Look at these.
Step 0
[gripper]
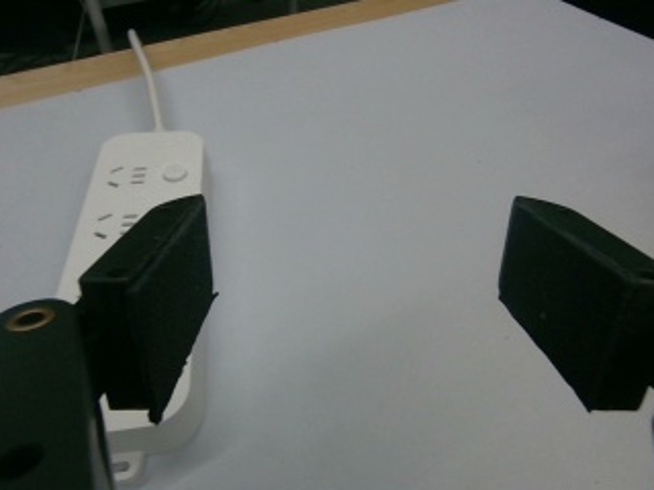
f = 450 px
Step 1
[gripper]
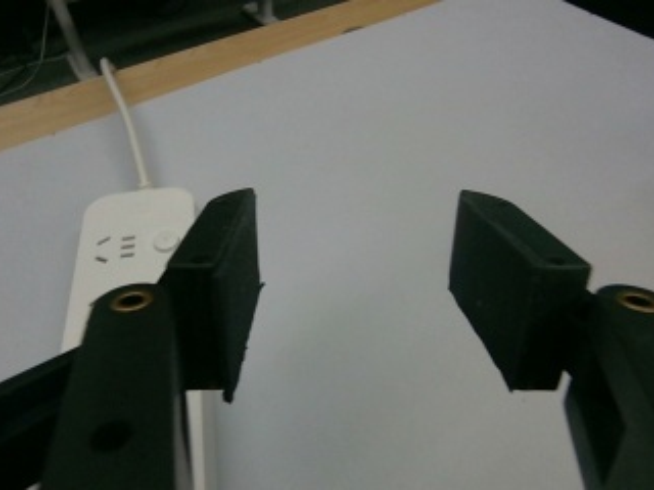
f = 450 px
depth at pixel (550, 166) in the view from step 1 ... 36.8 cm
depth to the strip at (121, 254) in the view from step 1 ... 25.4 cm
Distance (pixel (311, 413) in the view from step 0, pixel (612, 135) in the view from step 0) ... 36.2 cm
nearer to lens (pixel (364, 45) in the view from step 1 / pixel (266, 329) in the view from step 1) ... pixel (266, 329) in the view from step 1
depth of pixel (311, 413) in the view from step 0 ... 21.6 cm
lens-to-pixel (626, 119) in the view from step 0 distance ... 41.1 cm
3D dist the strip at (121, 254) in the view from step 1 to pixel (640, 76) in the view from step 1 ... 52.4 cm
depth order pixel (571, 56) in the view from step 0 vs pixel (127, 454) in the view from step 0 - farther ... pixel (571, 56) in the view from step 0
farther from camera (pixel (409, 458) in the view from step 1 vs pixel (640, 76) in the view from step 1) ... pixel (640, 76) in the view from step 1
